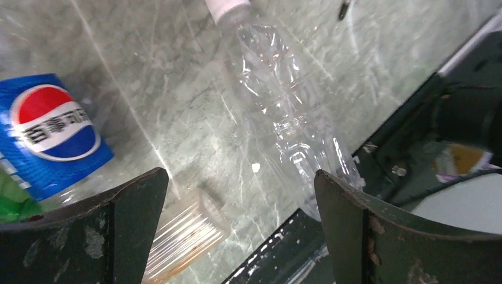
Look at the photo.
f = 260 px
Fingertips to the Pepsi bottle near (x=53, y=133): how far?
The Euclidean distance from the gripper fingertips to the Pepsi bottle near (x=53, y=133) is 124 millimetres.

